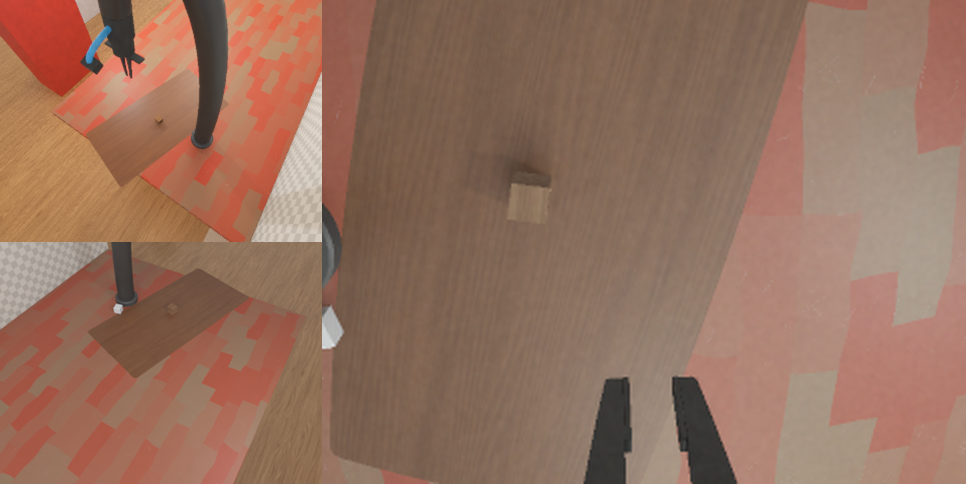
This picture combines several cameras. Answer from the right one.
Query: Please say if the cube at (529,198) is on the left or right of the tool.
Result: Left
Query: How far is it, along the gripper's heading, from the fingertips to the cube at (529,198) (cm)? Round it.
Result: 27 centimetres
